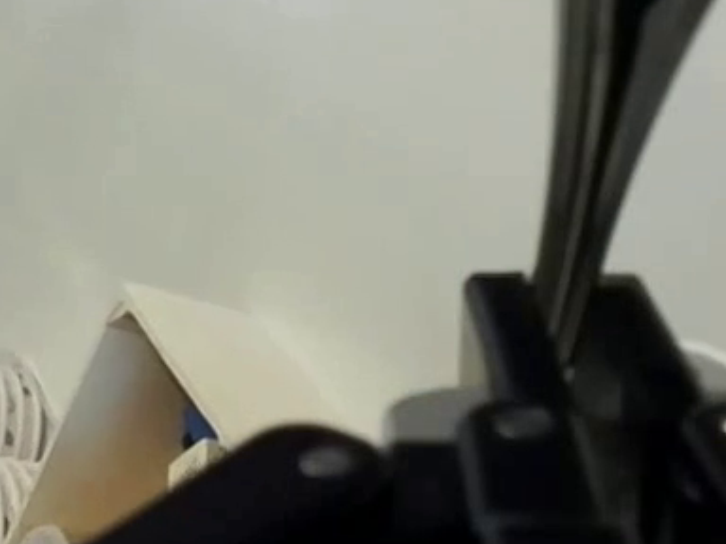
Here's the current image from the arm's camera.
<question>State how much farther from the camera point (x=59, y=170) is than point (x=409, y=74). A rough figure will do.</question>
<answer>27 cm</answer>
<question>the depth at point (x=360, y=337)? A rough figure will do.</question>
<answer>52 cm</answer>
<question>How much distance separates the camera from point (x=108, y=399)? A rough figure will do.</question>
<answer>55 cm</answer>
